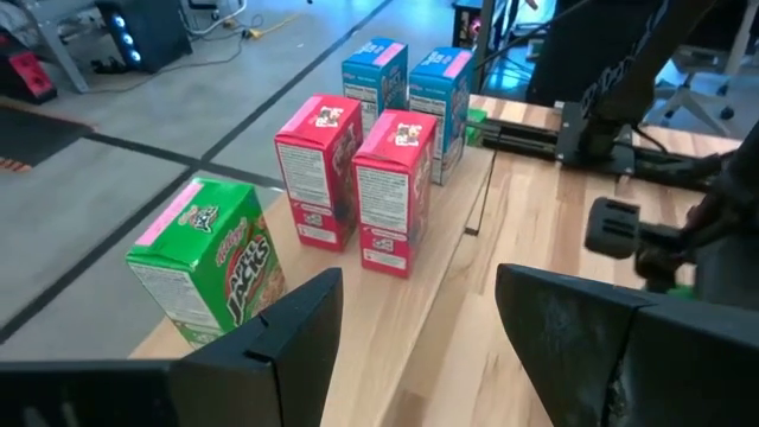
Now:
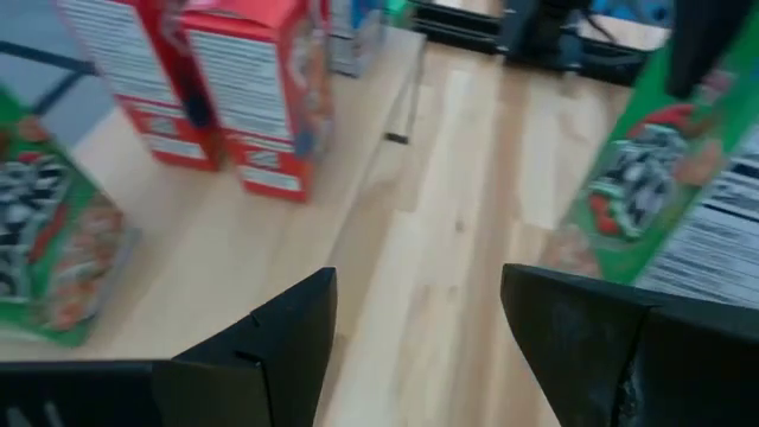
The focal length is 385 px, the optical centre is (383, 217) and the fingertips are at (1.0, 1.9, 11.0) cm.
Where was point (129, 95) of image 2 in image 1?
[299, 199]
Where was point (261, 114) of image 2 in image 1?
[389, 215]
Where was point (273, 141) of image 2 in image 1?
[392, 232]
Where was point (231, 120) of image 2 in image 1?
[368, 218]
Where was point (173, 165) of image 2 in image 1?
[311, 246]
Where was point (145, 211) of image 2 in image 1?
[293, 277]
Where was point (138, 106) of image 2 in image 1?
[302, 206]
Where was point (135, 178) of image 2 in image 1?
[286, 253]
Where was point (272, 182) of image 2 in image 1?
[385, 261]
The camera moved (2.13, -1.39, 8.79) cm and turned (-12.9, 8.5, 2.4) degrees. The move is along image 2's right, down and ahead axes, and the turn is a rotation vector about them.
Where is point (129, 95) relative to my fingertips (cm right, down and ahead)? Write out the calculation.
Match in image 1: (299, 199)
Lens distortion: small
Corrected for the turn = (299, 199) rotated by (12.9, -8.5, -2.4) degrees = (229, 112)
Parallax in x = 229 - 129 = 100 px
Pixels from centre = 229 - 383 = -154 px
Depth = (focal length * move right - pixels from centre * move ahead) / parallax = (385 * 2.13 - (-154) * 8.79) / 100 = (820.05 - (-1353.66)) / 100 = 2173.71 / 100 = 21.7 cm
Right of the camera ~ -14.5 cm
Down from the camera ~ -7.0 cm
Offset = (right, down, depth) - fingertips = (-14.5, -7.0, 21.7) - (1.0, 1.9, 11.0) = (-15.5, -8.9, 10.7) cm
Between the fingers? no
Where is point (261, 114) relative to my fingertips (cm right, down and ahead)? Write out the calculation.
Match in image 1: (389, 215)
Lens distortion: small
Corrected for the turn = (389, 215) rotated by (12.9, -8.5, -2.4) degrees = (329, 127)
Parallax in x = 329 - 261 = 68 px
Pixels from centre = 329 - 383 = -54 px
Depth = (focal length * move right - pixels from centre * move ahead) / parallax = (385 * 2.13 - (-54) * 8.79) / 68 = (820.05 - (-474.66)) / 68 = 1294.71 / 68 = 19.0 cm
Right of the camera = (x - centre x) * depth / focal length = (261 - 383) * 19.0 / 385 = -6.0 cm
Down from the camera = (y - centre y) * depth / focal length = (114 - 217) * 19.0 / 385 = -5.1 cm
Offset = (right, down, depth) - fingertips = (-6.0, -5.1, 19.0) - (1.0, 1.9, 11.0) = (-7.0, -7.0, 8.0) cm
Between the fingers? no
